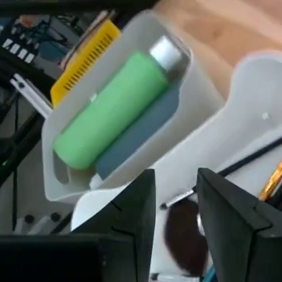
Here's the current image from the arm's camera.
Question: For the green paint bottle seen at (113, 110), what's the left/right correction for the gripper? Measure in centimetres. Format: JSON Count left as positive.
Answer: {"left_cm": 5.3}

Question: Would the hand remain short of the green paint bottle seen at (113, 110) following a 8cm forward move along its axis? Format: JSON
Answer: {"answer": true}

